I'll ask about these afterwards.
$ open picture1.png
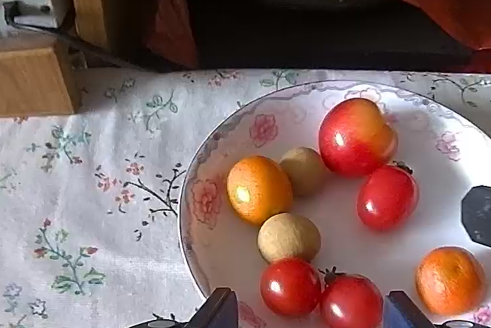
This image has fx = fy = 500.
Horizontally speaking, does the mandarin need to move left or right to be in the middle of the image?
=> Left.
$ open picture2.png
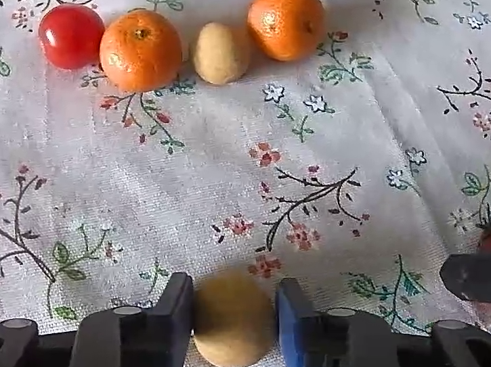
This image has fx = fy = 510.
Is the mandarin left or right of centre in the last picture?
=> Left.
